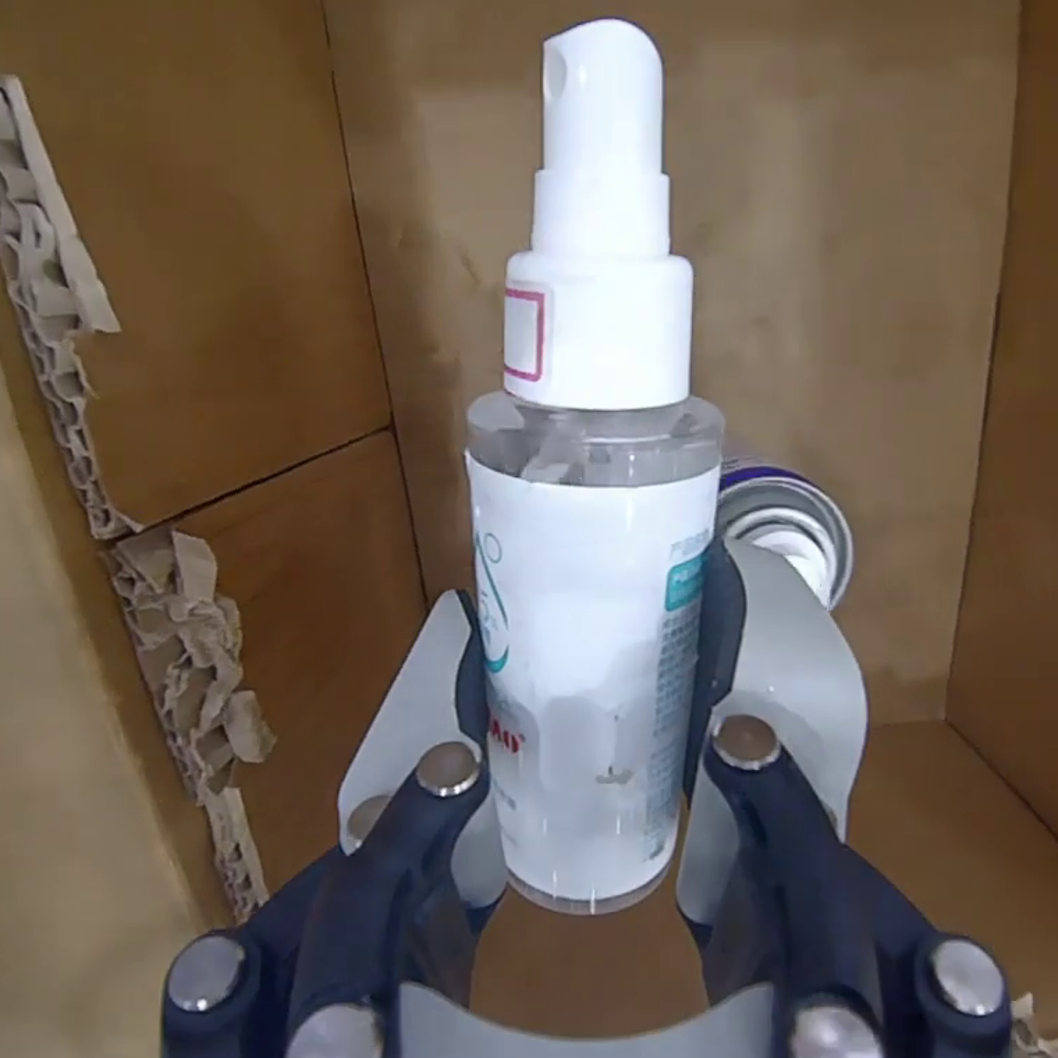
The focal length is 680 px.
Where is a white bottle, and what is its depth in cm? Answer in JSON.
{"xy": [590, 467], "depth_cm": 9.0}
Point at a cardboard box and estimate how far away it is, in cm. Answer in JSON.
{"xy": [1055, 151], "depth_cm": 18.0}
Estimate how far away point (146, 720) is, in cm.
11.7
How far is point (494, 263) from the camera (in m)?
0.224
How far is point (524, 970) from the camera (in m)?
0.200
